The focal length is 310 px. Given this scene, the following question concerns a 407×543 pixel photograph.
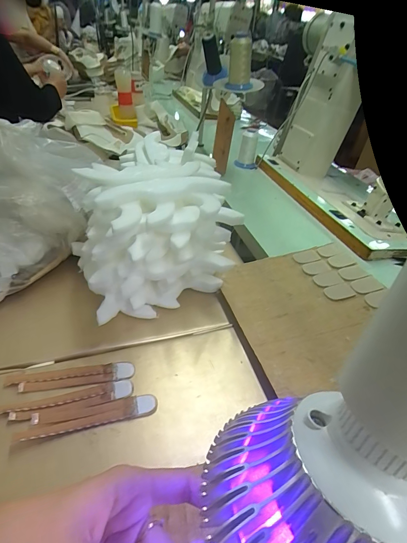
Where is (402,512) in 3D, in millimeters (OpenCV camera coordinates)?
(52, 63, 81)

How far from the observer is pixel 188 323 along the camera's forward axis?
1.647 ft

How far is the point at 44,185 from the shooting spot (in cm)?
47.9

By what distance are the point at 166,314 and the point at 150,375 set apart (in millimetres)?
115

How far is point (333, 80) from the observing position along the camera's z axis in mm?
776

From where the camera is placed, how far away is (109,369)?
41.4 cm

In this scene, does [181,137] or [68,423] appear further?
[181,137]

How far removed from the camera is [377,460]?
0.085m

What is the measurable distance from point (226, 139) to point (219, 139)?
2.5 centimetres

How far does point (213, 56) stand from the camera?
78.1 cm

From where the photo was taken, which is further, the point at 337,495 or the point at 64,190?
the point at 64,190

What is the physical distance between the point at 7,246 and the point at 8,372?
0.623 feet

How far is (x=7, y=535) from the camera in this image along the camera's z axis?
0.498 feet

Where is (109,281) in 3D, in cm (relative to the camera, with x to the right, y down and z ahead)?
(-13.5, 1.4, 44.7)

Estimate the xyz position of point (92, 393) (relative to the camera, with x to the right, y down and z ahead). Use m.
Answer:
(-0.138, 0.152, 0.388)

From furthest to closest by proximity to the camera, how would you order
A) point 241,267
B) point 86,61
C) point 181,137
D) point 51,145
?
point 86,61 → point 181,137 → point 241,267 → point 51,145

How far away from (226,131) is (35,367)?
679 mm

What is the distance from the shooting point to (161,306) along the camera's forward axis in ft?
1.659

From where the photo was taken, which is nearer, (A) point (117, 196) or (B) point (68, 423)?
(B) point (68, 423)

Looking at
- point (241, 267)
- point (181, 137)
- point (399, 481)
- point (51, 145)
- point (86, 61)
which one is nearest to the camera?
point (399, 481)

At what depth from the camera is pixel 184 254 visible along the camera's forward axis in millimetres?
460

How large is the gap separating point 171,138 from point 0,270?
29.50 inches

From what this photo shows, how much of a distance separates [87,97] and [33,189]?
45.59 inches
